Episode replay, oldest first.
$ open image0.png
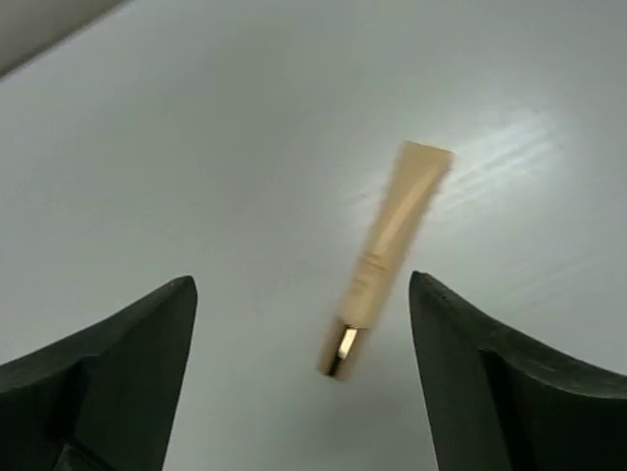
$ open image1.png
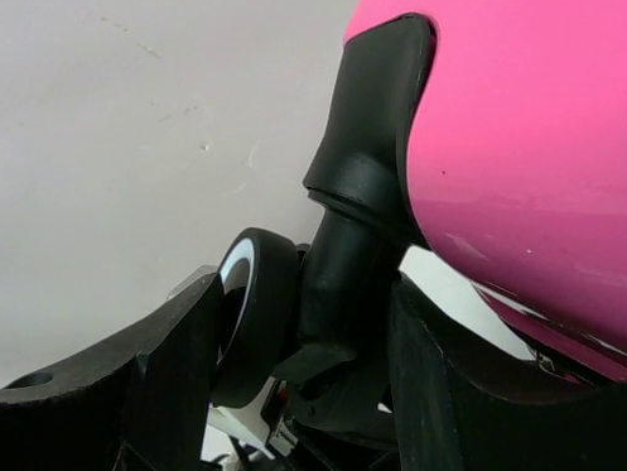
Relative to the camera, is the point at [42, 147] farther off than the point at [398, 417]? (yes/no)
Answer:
Yes
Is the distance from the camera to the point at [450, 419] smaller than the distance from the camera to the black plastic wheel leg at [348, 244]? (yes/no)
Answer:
Yes
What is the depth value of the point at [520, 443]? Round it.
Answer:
The depth is 5 centimeters.
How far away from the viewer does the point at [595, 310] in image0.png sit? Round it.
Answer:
About 24 centimeters.
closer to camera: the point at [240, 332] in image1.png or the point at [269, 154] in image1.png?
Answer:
The point at [240, 332] in image1.png is closer.
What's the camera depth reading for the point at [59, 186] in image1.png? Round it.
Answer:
Somewhere near 60 centimeters.
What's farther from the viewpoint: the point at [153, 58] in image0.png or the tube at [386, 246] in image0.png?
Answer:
The point at [153, 58] in image0.png is the more distant one.
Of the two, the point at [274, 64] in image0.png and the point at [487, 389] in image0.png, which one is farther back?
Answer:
The point at [274, 64] in image0.png is deeper.
